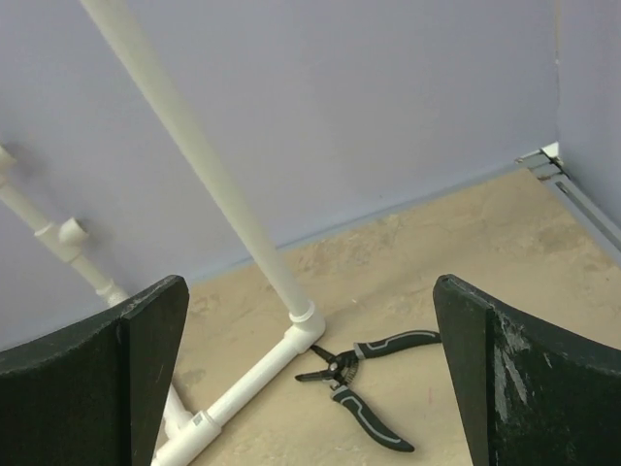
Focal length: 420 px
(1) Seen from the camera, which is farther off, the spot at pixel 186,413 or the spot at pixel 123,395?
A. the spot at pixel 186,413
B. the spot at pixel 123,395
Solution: A
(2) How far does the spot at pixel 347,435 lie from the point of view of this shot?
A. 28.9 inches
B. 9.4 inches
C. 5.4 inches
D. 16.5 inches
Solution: D
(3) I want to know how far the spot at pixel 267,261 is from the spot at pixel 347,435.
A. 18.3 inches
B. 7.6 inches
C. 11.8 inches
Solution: B
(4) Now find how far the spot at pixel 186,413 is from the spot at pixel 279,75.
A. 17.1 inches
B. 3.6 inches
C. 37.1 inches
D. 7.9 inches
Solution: A
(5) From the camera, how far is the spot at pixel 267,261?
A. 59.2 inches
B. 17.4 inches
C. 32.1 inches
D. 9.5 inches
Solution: B
